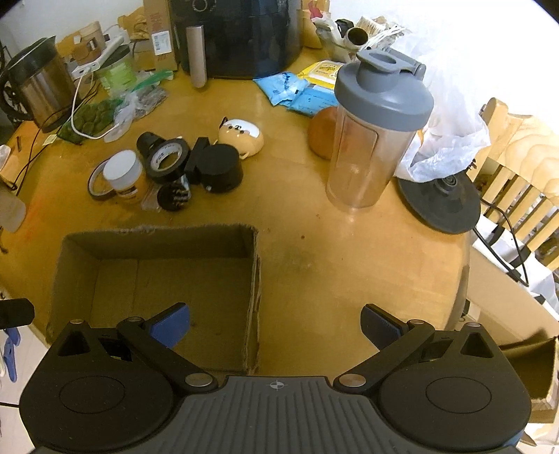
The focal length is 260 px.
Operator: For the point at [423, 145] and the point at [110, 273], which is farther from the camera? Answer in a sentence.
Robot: The point at [423, 145] is further away.
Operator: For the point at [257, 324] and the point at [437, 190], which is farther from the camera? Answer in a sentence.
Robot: The point at [437, 190] is further away.
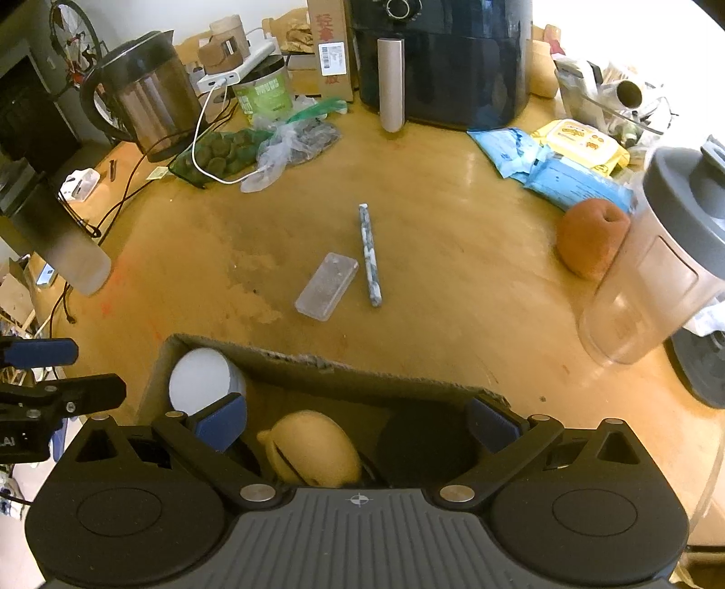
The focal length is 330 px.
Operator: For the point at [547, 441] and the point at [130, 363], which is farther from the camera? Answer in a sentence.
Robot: The point at [130, 363] is further away.
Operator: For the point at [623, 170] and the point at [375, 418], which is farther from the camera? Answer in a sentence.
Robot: The point at [623, 170] is further away.
